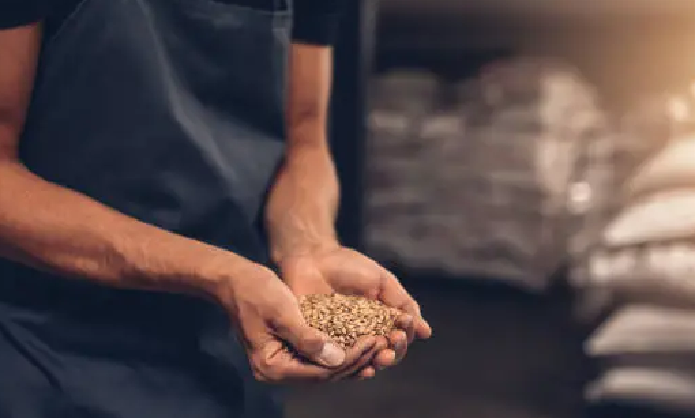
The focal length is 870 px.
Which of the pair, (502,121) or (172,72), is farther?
(502,121)

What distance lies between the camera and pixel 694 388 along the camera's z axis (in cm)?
204

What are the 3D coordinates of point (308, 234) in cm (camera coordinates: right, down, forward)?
(-4, 3, 97)

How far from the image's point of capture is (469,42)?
3.53m

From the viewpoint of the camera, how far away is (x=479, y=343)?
2.73 meters

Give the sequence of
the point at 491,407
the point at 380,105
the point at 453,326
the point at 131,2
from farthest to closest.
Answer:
1. the point at 380,105
2. the point at 453,326
3. the point at 491,407
4. the point at 131,2

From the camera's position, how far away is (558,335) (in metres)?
2.80

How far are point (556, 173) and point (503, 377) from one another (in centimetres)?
91

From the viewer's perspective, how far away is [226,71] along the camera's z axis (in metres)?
0.88

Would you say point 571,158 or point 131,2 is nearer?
point 131,2

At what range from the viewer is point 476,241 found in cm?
316

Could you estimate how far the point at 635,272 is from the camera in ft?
7.16

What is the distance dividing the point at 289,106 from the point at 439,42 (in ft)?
8.47

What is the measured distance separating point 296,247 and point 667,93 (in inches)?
97.7

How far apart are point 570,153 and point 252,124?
7.95 feet

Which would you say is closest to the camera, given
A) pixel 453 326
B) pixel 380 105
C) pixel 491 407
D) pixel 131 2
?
pixel 131 2

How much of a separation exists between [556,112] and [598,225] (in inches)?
20.7

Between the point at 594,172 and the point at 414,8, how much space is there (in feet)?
2.99

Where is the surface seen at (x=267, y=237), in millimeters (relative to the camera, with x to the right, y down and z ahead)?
(-90, 32, 991)

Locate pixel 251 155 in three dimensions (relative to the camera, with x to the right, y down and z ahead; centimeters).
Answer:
(-10, -6, 91)

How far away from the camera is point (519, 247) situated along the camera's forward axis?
10.0 feet

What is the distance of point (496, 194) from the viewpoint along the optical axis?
10.2ft

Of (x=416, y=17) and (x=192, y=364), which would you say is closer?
(x=192, y=364)
